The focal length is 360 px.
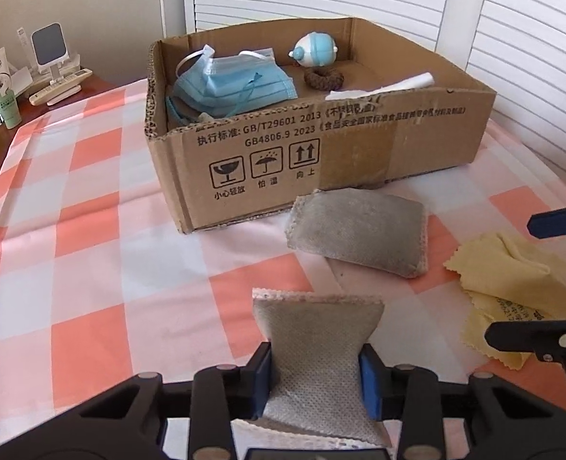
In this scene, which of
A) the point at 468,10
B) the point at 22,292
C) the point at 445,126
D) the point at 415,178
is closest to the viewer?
the point at 22,292

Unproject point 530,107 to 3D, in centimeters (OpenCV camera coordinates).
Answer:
(32.0, -17.3, 37.1)

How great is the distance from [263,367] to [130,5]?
1.025 meters

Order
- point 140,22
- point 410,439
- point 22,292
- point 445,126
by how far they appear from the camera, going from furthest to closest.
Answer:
point 140,22, point 445,126, point 22,292, point 410,439

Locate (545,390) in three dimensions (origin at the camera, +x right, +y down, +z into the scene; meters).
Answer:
(0.146, 0.087, 0.145)

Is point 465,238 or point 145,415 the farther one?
point 465,238

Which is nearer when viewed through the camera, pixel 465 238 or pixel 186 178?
pixel 186 178

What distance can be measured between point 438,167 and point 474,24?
0.898 feet

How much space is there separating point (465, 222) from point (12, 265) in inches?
13.72

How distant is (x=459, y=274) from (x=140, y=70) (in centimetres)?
102.9

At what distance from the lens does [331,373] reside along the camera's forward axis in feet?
0.421

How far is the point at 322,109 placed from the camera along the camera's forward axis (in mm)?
202

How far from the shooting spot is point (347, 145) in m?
0.226

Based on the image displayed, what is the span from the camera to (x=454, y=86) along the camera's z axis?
10.87 inches

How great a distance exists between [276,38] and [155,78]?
0.191m

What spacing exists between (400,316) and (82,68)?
84.4cm

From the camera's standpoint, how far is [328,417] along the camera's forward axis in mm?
119

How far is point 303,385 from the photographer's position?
0.415 feet

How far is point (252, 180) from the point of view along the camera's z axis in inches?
8.67

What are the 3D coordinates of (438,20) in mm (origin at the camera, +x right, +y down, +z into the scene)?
(222, -324, 436)

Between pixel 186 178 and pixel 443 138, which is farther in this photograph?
pixel 443 138

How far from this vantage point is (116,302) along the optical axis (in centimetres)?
20.2

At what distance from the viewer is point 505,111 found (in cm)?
40.5
